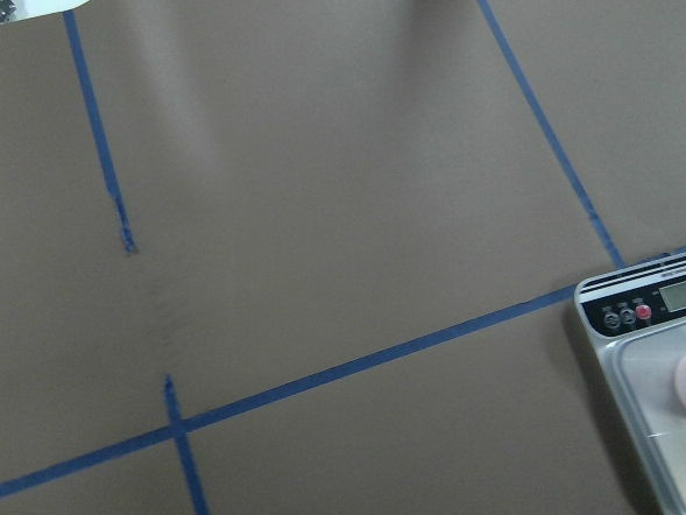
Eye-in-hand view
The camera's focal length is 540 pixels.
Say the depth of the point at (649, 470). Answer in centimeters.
about 40.8 centimeters
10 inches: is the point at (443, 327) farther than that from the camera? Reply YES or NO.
YES
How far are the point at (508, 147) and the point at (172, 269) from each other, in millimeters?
about 322 millimeters
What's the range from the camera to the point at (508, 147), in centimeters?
about 50.7 centimeters
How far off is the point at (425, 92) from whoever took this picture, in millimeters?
about 518 millimeters
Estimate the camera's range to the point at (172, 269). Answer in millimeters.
about 449 millimeters
